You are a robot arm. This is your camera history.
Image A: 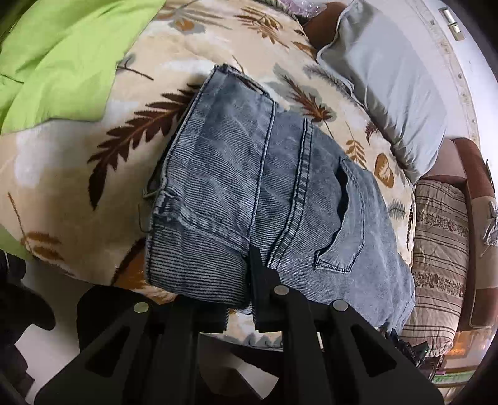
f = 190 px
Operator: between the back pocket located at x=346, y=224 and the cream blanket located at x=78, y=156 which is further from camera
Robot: The back pocket.
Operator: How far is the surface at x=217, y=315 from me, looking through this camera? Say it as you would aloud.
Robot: Seventy-one millimetres.
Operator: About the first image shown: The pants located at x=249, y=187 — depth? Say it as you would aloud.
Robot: One hundred thirty-three millimetres.
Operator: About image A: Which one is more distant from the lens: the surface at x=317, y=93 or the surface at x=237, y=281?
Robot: The surface at x=317, y=93.
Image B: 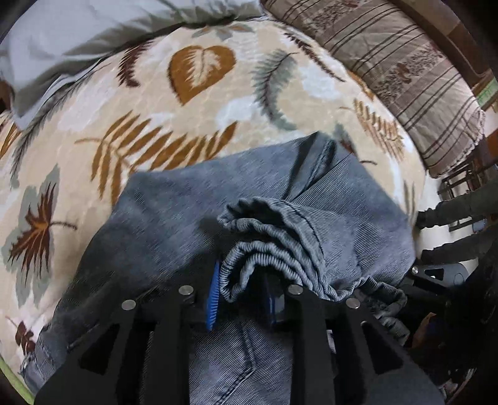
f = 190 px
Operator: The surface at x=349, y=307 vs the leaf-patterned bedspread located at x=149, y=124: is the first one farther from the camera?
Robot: Nope.
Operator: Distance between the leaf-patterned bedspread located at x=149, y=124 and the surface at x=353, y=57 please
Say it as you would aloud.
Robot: Four hundred ninety-three millimetres.
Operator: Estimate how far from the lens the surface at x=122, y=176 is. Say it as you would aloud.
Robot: One hundred fifty-nine millimetres.
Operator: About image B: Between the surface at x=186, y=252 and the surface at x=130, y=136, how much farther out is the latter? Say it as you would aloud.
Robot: Fifty millimetres.
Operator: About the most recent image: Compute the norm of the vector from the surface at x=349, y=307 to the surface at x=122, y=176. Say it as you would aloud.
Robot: One hundred ninety-nine millimetres.
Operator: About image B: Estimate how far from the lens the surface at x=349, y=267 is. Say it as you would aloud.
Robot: One hundred twenty-four millimetres.
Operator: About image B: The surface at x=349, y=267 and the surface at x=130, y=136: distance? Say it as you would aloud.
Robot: Two hundred forty-three millimetres.
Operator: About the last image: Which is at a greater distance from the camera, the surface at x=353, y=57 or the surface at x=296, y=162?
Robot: The surface at x=353, y=57.
